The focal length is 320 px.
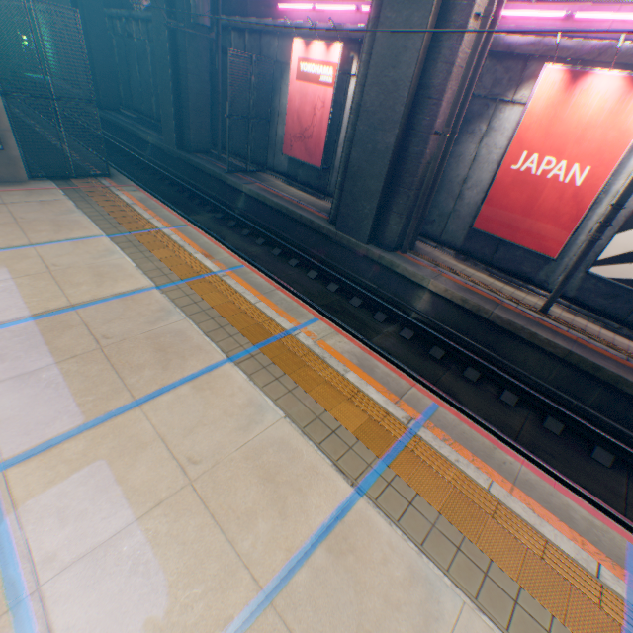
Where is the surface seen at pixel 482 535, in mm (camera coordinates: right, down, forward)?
(2104, 2782, 4020)

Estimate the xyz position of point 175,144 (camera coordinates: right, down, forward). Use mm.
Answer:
(-8085, -9844, 18156)

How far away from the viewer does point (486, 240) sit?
1109 cm

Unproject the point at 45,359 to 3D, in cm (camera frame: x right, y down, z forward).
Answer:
(-431, 68, 503)

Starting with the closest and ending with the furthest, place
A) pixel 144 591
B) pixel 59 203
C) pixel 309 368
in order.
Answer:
1. pixel 144 591
2. pixel 309 368
3. pixel 59 203

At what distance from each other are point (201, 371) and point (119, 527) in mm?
2376

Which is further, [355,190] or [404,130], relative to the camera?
[355,190]

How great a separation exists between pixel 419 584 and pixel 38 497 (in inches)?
171

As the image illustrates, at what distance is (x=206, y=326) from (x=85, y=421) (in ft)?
8.38

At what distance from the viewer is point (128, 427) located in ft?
14.3

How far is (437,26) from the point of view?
8109mm

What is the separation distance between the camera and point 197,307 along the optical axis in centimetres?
682

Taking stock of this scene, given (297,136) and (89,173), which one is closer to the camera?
(89,173)

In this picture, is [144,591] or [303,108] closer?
[144,591]

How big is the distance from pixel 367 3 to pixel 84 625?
1710 centimetres

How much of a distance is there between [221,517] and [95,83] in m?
32.7

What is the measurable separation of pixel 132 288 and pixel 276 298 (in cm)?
315

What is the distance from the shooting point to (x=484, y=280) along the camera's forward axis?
10625 millimetres

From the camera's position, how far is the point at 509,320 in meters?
8.79

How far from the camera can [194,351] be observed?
225 inches

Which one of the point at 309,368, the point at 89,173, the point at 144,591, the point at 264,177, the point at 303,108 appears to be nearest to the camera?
the point at 144,591

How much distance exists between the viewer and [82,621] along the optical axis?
9.29 ft

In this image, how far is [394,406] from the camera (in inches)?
216
